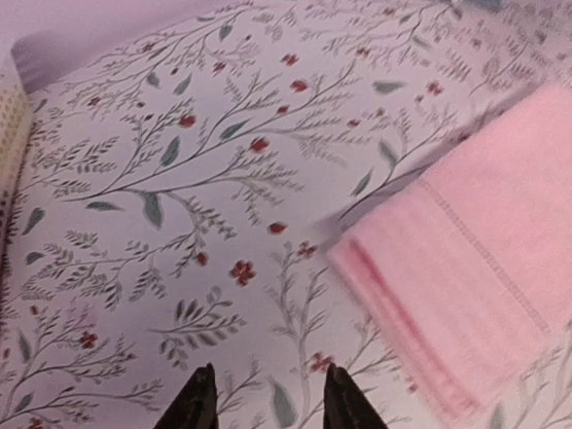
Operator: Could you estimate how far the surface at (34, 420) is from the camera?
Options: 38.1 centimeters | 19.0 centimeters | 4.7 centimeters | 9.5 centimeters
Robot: 19.0 centimeters
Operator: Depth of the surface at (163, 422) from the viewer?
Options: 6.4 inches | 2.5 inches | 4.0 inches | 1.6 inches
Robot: 2.5 inches
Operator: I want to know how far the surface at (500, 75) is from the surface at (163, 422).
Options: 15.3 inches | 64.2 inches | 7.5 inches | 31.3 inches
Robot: 15.3 inches
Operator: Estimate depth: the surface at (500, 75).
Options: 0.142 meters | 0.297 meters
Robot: 0.297 meters
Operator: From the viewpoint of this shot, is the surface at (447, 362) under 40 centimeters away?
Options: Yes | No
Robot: Yes
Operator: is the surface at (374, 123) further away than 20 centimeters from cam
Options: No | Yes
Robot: Yes
